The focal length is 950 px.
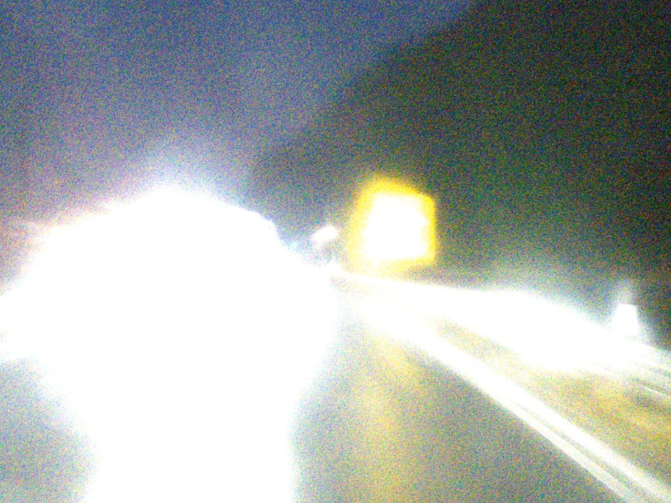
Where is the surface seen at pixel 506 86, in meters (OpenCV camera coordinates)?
(5.53, -5.09, 30.62)

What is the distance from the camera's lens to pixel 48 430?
8806 millimetres

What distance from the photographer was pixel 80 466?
7.31 meters

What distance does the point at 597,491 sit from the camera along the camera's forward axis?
6.38 metres

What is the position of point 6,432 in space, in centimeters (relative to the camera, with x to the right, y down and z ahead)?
(-294, 154, 858)

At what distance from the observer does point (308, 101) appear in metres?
44.5

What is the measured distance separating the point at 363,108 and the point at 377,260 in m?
6.83

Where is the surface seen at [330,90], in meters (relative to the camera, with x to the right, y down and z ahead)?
(-0.23, -7.13, 44.43)

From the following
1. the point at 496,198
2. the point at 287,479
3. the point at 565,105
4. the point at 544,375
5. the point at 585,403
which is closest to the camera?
the point at 287,479

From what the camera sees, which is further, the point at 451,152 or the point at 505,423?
the point at 451,152

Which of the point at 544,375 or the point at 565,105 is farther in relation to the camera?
the point at 565,105

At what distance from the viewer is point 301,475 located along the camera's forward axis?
6884 mm

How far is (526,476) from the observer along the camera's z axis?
6903 mm

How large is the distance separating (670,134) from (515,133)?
30.9 feet

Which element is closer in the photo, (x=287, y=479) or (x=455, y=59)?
(x=287, y=479)

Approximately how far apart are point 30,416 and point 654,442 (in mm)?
5969

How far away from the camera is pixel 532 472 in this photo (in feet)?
22.9

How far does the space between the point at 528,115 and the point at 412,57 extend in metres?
19.9

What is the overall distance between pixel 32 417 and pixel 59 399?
1.03 metres

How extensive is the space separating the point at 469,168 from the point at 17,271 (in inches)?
807

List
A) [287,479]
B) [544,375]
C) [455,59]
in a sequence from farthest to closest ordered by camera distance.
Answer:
[455,59] > [544,375] > [287,479]

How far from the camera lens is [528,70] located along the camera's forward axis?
1090 inches

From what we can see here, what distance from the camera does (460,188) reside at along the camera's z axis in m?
44.7
